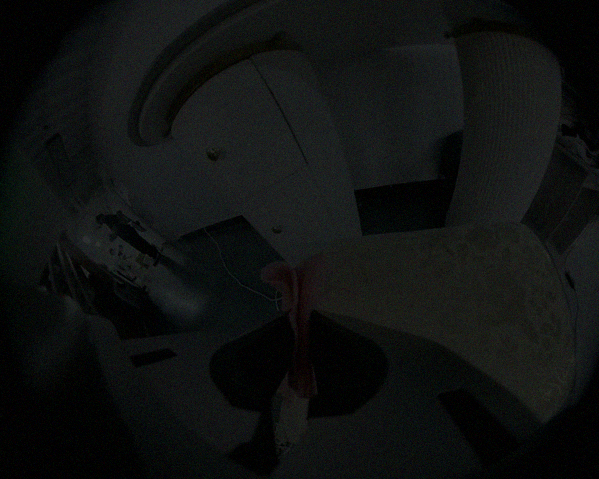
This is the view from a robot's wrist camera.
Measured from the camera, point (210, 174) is 25.6 cm away.
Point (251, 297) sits 72.8 cm from the camera.
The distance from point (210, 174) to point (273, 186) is 13.9 cm.
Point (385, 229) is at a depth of 65.1 cm.
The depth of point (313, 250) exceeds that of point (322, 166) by 15.2 cm.
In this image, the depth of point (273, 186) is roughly 28.0 cm.
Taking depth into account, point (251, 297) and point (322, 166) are 72.2 cm apart.
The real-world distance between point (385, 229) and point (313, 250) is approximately 44.7 cm.
